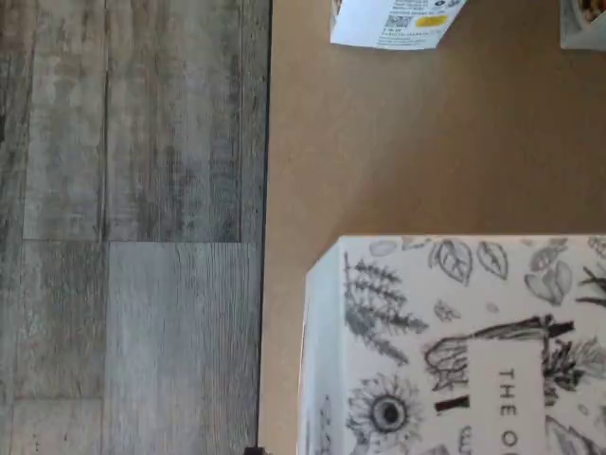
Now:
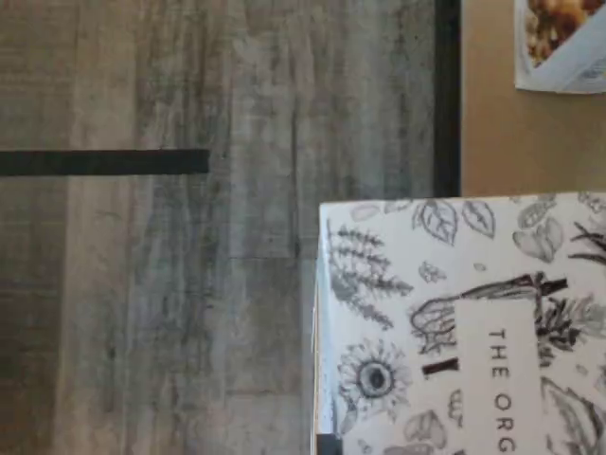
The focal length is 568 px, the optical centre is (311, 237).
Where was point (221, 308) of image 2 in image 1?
[10, 299]
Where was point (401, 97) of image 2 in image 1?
[233, 58]
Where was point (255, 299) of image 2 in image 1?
[52, 288]
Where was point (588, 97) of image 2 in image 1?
[413, 53]
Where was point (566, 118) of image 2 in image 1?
[387, 76]
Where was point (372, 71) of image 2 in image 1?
[200, 29]
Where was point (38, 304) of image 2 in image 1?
out of view
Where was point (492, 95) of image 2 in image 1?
[303, 48]
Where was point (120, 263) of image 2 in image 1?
out of view
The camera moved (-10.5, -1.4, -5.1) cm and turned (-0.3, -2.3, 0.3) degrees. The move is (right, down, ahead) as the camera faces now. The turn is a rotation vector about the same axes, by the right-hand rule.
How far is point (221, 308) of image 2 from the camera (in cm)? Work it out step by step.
Same point in image 1: (10, 299)
Lens distortion: small
With the camera's turn undone = (10, 299) rotated by (0.3, 2.3, -0.3) degrees = (39, 296)
Disparity in x = 39 - 221 = -182 px
Pixels from centre = 39 - 311 = -272 px
Depth = (focal length * move right - pixels from centre * move ahead) / disparity = (568 * (-10.5) - (-272) * (-5.1)) / (-182) = (-5964 - 1387.2) / (-182) = -7351.2 / (-182) = 40.4 cm
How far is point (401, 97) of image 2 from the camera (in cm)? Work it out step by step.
Same point in image 1: (233, 58)
Lens distortion: small
With the camera's turn undone = (233, 58) rotated by (0.3, 2.3, -0.3) degrees = (255, 56)
Disparity in x = 255 - 401 = -146 px
Pixels from centre = 255 - 311 = -56 px
Depth = (focal length * move right - pixels from centre * move ahead) / disparity = (568 * (-10.5) - (-56) * (-5.1)) / (-146) = (-5964 - 285.6) / (-146) = -6249.6 / (-146) = 42.8 cm
